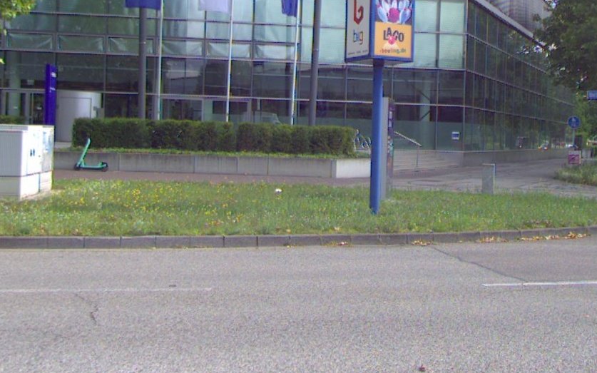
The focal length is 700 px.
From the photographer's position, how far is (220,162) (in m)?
25.7

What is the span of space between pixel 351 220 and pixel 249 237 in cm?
362

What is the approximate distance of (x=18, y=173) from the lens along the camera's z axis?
80.9ft

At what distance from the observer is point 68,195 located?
53.1 ft

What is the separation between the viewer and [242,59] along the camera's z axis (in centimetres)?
3844

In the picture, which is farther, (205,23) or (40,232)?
(205,23)

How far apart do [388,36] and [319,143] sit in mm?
12512

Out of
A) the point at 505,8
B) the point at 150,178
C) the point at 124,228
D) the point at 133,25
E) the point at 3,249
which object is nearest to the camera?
the point at 3,249

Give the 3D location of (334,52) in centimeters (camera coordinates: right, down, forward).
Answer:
(169, -604, 3249)

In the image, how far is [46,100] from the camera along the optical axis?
1468 inches

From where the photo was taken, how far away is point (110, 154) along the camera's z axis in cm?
2585

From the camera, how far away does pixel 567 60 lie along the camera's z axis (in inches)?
1474

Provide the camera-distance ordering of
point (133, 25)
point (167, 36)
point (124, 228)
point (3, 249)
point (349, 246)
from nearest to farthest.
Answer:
point (3, 249), point (349, 246), point (124, 228), point (167, 36), point (133, 25)

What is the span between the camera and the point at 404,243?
12.3m

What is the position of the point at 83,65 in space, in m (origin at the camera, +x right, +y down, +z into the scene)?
(-13.40, -7.23, 43.29)

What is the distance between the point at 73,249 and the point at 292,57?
29309 mm

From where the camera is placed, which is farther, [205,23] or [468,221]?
[205,23]

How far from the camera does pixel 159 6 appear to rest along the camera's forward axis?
27389mm

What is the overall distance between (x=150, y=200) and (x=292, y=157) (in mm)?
10386

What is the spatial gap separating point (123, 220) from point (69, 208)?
284 centimetres

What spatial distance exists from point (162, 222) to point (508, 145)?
129ft

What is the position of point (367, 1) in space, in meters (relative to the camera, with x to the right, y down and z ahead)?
(3.87, -10.01, 38.78)
